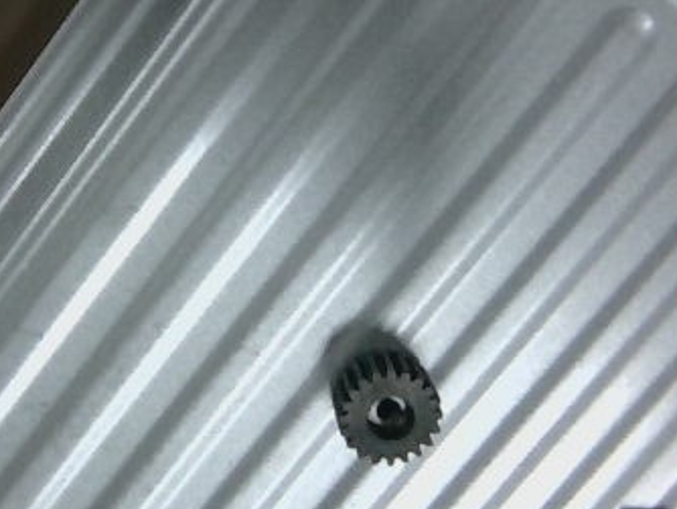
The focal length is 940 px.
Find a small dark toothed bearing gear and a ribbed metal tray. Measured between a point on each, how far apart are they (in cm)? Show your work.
Small dark toothed bearing gear: at (384, 392), depth ~ 19.0 cm
Ribbed metal tray: at (446, 61), depth ~ 19.0 cm
Offset in the image plane ~ 6.8 cm
Depth offset = 19.0 - 19.0 = 0.0 cm
Straight-line distance = sqrt(offset in the image plane**2 + depth offset**2) = sqrt(6.8**2 + 0.0**2) = 6.8 cm
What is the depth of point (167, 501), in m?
0.206
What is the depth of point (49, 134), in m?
0.190
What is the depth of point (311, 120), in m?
0.191
